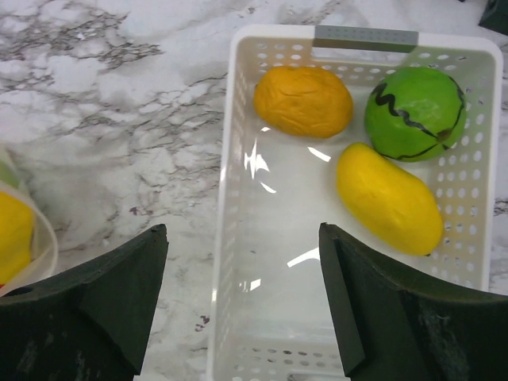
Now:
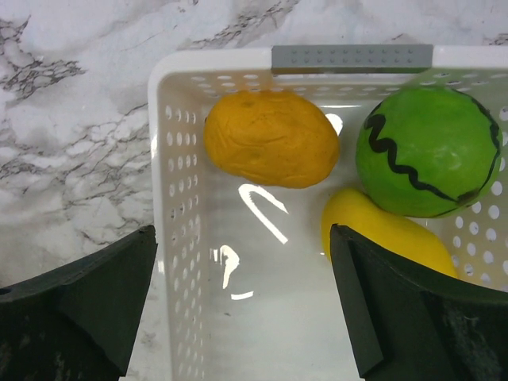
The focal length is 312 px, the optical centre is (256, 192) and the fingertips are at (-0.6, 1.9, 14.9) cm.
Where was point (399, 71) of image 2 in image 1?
[396, 50]
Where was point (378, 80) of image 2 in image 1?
[380, 62]
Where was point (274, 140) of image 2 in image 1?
[309, 92]
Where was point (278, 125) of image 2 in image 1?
[312, 83]
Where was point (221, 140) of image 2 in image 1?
[271, 93]
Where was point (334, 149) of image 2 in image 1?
[350, 107]
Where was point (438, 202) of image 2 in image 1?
[424, 138]
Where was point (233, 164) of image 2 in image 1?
[278, 111]
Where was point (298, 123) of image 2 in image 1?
[326, 83]
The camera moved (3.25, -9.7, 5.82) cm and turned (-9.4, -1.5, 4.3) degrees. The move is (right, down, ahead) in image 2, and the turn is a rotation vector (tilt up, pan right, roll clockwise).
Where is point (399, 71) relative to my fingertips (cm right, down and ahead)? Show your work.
In image 1: (396, 50)
Lens distortion: small
With the camera's turn undone = (396, 50) rotated by (9.4, 1.5, -4.3) degrees = (406, -32)
Disparity in y = -32 - 71 = -103 px
Pixels from centre = -32 - 192 = -224 px
Depth = (focal length * move down - pixels from centre * move ahead) / disparity = (312 * (-9.7) - (-224) * 5.82) / (-103) = (-3026.4 - (-1303.68)) / (-103) = -1722.72 / (-103) = 16.7 cm
Right of the camera = (x - centre x) * depth / focal length = (399 - 256) * 16.7 / 312 = 7.7 cm
Down from the camera = (y - centre y) * depth / focal length = (71 - 192) * 16.7 / 312 = -6.5 cm
From the fingertips = (right, down, depth) - fingertips = (7.7, -6.5, 16.7) - (-0.6, 1.9, 14.9) = (8.3, -8.4, 1.8) cm
Would the fingertips close on that exact spot? no
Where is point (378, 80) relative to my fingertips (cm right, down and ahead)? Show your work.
In image 1: (380, 62)
Lens distortion: small
With the camera's turn undone = (380, 62) rotated by (9.4, 1.5, -4.3) degrees = (388, -16)
Disparity in y = -16 - 80 = -96 px
Pixels from centre = -16 - 192 = -208 px
Depth = (focal length * move down - pixels from centre * move ahead) / disparity = (312 * (-9.7) - (-208) * 5.82) / (-96) = (-3026.4 - (-1210.56)) / (-96) = -1815.84 / (-96) = 18.9 cm
Right of the camera = (x - centre x) * depth / focal length = (378 - 256) * 18.9 / 312 = 7.4 cm
Down from the camera = (y - centre y) * depth / focal length = (80 - 192) * 18.9 / 312 = -6.8 cm
From the fingertips = (right, down, depth) - fingertips = (7.4, -6.8, 18.9) - (-0.6, 1.9, 14.9) = (8.0, -8.7, 4.0) cm
Would the fingertips close on that exact spot? no
